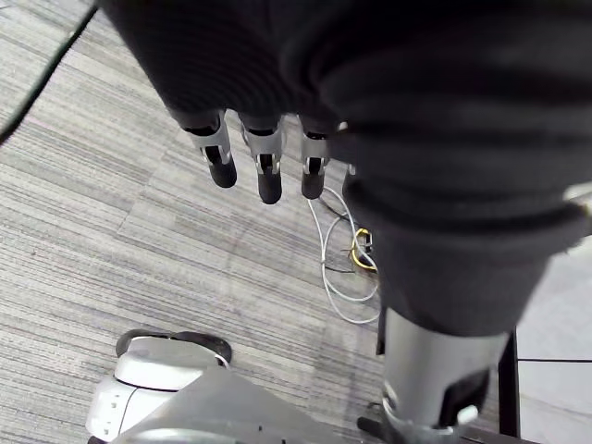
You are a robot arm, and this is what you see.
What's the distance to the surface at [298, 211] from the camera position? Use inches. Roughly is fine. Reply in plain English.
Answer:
From the lens, the surface at [298, 211] is about 28in away.
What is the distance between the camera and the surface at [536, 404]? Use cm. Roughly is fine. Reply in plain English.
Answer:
Along the camera's viewing axis, the surface at [536, 404] is 67cm out.
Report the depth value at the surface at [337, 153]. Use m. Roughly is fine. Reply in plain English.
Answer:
In camera coordinates, the surface at [337, 153] has a depth of 0.06m.
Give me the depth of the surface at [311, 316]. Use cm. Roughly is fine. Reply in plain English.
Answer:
The camera is separated from the surface at [311, 316] by 63cm.
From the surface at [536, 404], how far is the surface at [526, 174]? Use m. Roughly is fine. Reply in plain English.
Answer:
From the surface at [536, 404] to the surface at [526, 174] it is 0.93m.
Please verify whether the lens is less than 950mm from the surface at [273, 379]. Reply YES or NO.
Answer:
YES
